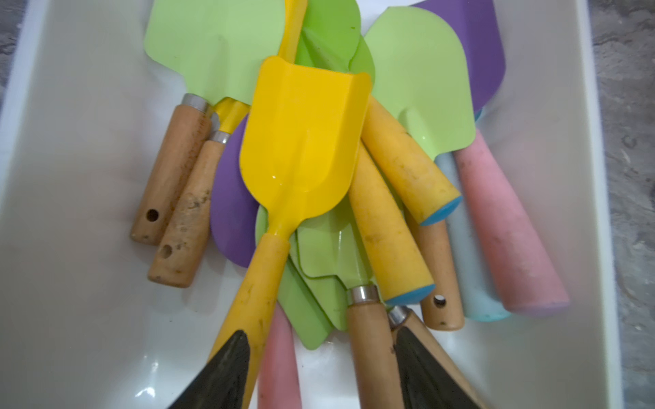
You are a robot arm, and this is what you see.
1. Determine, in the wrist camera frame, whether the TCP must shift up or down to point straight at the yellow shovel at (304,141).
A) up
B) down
A
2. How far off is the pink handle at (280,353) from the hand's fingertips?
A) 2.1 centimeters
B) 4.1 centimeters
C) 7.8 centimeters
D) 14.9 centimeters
B
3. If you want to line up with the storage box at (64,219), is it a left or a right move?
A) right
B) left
B
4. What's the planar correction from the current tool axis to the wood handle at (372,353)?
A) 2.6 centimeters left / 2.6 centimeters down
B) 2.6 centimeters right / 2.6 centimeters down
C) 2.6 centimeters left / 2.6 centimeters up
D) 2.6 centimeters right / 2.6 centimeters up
B
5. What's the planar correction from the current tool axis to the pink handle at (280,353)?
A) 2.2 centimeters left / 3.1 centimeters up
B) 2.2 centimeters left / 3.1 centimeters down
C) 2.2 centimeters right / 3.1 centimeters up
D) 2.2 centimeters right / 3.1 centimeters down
B
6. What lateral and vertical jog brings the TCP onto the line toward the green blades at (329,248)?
0.5 centimeters right / 0.5 centimeters up.
